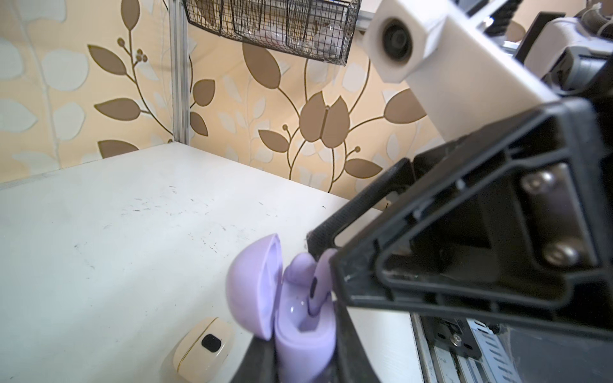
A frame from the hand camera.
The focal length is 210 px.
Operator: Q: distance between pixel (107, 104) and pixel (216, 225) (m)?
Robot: 0.410 meters
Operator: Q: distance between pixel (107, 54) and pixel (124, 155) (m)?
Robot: 0.212 meters
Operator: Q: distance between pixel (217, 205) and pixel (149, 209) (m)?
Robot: 0.114 meters
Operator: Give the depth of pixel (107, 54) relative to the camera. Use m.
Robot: 0.478 meters
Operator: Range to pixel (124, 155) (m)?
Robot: 0.535 meters
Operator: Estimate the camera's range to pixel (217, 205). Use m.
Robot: 0.442 meters
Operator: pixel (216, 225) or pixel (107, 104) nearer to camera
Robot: pixel (216, 225)
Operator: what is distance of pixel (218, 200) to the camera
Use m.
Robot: 0.460 meters
